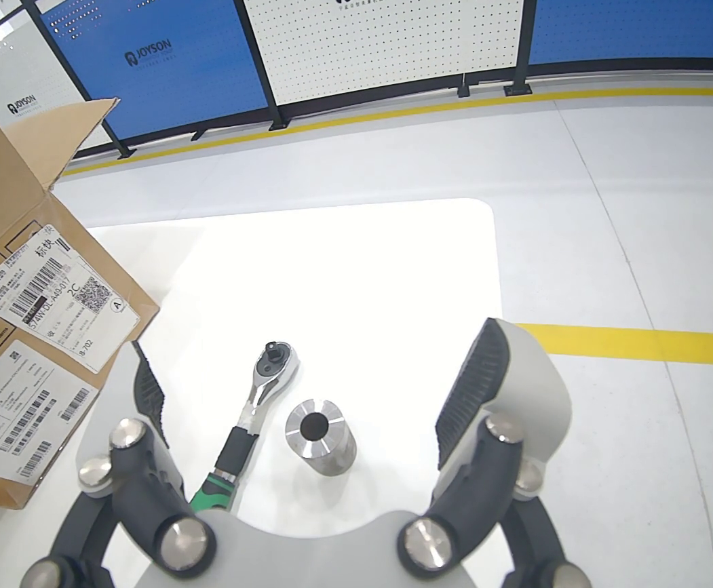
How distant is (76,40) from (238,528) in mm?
3150

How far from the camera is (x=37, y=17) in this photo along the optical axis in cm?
180.3

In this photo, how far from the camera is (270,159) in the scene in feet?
6.546

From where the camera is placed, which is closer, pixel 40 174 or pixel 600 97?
pixel 40 174

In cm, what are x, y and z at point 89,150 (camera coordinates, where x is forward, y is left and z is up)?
(259.1, 232.4, 124.7)

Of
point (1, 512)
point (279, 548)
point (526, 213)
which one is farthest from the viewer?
point (526, 213)

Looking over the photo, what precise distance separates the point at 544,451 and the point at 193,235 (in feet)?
1.538

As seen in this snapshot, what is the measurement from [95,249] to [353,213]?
273 millimetres

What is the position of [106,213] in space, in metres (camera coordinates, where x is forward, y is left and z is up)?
(1.942, 1.605, 0.509)

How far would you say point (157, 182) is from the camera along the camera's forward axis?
6.849 ft

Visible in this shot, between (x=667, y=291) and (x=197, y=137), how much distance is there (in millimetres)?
2869

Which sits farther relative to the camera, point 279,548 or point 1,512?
point 1,512

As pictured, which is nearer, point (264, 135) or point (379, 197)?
point (379, 197)

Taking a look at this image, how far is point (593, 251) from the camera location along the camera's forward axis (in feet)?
3.654

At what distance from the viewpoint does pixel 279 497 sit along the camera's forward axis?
22.2 cm

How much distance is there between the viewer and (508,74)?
6.393 ft

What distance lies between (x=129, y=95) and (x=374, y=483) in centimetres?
301.9

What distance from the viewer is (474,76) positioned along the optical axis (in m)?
1.980

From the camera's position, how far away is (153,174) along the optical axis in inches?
85.37

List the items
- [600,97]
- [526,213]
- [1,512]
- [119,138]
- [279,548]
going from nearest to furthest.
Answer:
[279,548] → [1,512] → [526,213] → [600,97] → [119,138]

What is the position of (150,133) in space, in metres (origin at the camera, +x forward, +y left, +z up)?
(2.421, 1.626, 1.251)

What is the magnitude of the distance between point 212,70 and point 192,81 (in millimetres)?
182

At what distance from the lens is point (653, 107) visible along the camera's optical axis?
1.592 meters
